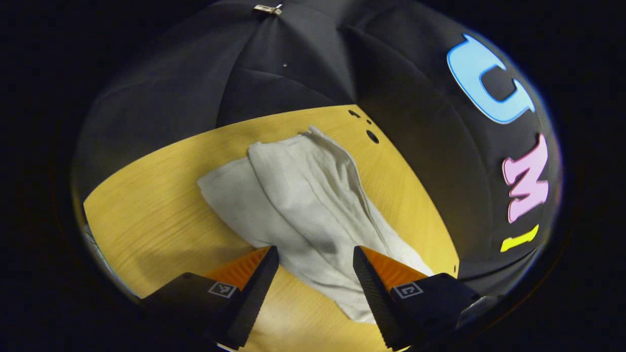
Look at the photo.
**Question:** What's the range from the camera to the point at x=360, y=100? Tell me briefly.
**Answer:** That's 0.562 meters.

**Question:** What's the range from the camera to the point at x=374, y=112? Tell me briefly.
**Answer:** That's 0.549 meters.

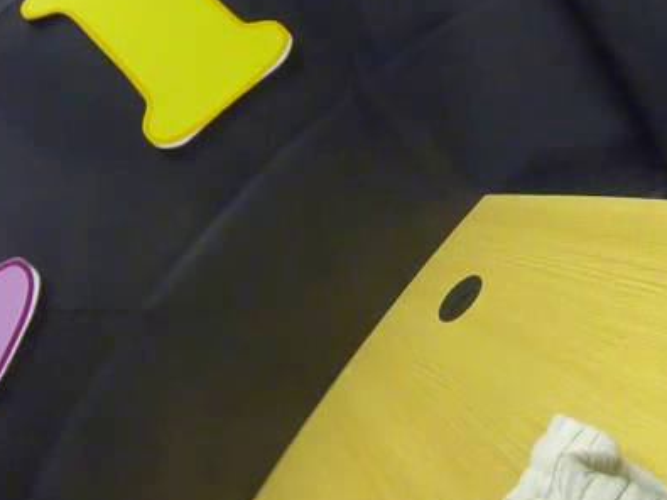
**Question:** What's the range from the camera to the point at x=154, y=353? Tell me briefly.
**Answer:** That's 0.516 meters.

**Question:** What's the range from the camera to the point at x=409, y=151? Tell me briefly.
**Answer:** That's 0.580 meters.

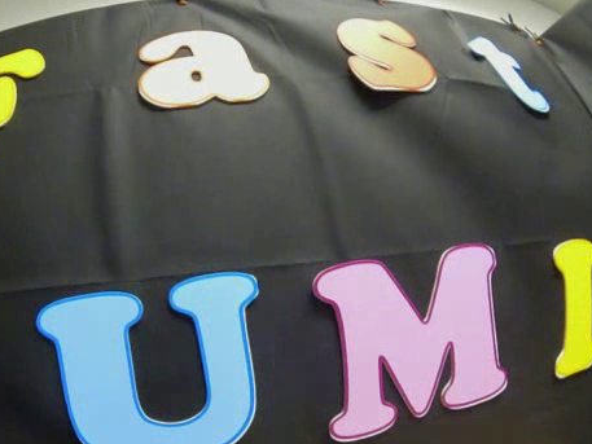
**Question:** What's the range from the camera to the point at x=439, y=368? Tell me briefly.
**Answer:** That's 0.580 meters.

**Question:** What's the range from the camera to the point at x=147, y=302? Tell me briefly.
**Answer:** That's 0.518 meters.

